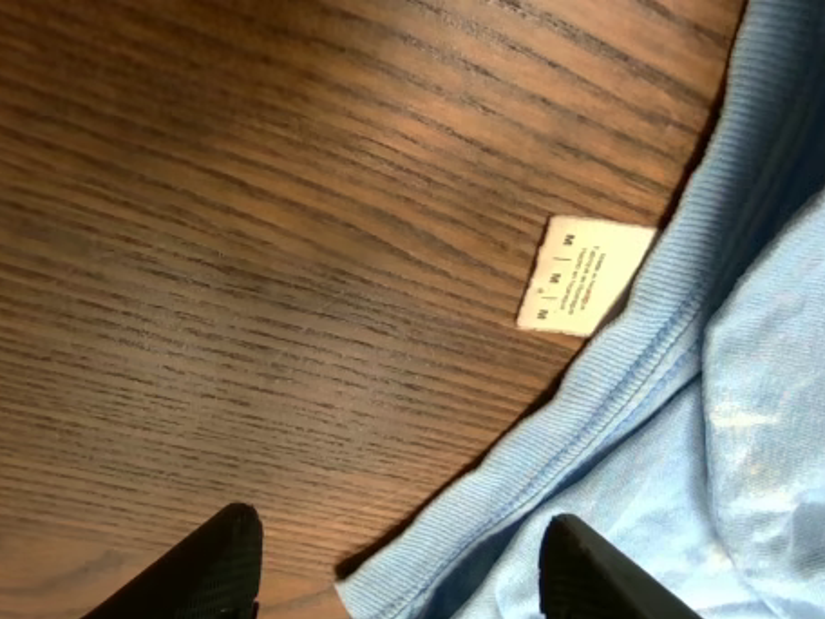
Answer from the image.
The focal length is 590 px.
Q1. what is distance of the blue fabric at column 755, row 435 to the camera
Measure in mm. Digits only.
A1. 152

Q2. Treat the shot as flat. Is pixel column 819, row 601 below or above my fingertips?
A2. below

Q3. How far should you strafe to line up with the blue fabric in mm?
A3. 92 right

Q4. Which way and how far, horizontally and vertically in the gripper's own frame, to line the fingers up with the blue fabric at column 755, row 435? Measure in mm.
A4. 92 right, then 20 down

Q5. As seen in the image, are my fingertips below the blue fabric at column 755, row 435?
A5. yes

